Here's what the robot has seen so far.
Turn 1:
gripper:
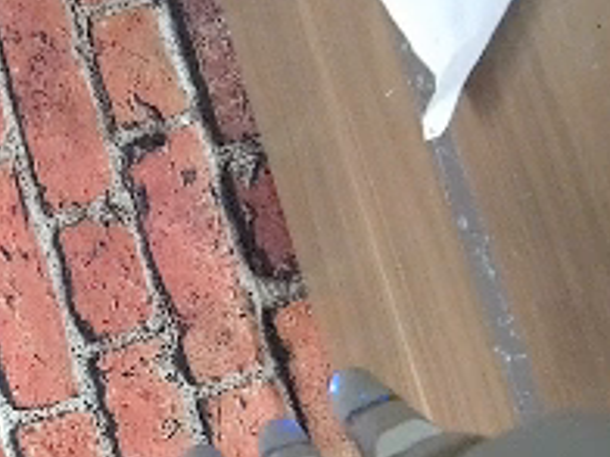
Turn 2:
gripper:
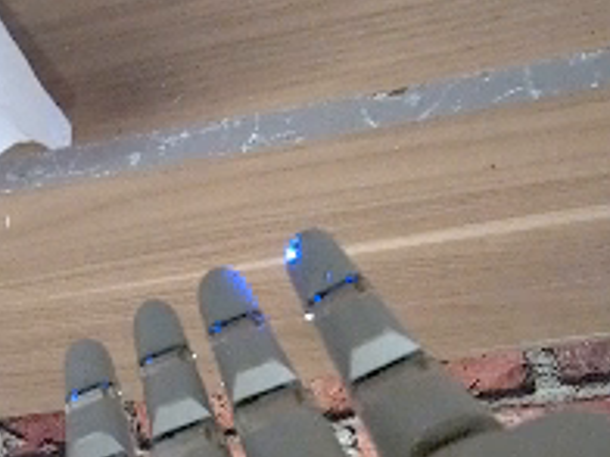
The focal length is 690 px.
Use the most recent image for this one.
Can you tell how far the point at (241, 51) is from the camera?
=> The camera sees the point at (241, 51) at a depth of 24.8 cm.
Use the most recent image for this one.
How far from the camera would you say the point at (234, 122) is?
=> Relative to the camera, the point at (234, 122) sits at a depth of 27.5 cm.
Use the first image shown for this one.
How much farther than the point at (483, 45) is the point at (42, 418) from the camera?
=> Measured from the camera, the point at (42, 418) sits behind the point at (483, 45) by 25.9 cm.
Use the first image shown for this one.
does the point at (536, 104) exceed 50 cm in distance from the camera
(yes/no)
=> No.
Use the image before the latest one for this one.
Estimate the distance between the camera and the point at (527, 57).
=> The point at (527, 57) is at a depth of 22.6 cm.
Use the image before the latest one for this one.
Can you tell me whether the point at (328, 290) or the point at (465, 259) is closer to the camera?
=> Looking at the point at (328, 290) and the point at (465, 259), what sits nearer the lens is the point at (465, 259).
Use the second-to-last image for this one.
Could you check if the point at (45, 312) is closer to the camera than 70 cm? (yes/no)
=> Yes.
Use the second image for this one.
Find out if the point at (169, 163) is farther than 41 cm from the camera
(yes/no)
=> No.
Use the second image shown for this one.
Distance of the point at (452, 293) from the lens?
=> The camera's distance to the point at (452, 293) comes out to 44.9 cm.
